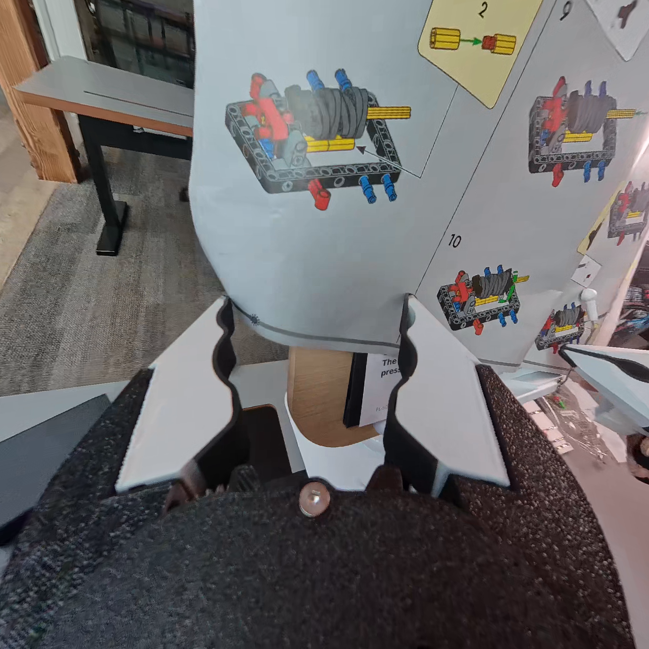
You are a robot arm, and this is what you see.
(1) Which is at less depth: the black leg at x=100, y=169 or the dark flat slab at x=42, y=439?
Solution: the dark flat slab
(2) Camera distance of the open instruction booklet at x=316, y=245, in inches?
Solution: 4.7 in
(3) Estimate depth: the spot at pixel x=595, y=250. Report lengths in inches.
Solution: 7.8 in
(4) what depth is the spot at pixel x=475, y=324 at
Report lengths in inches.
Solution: 6.7 in
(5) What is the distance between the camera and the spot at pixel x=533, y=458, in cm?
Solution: 6.3 cm
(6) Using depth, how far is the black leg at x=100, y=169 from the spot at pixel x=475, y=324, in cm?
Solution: 179.5 cm
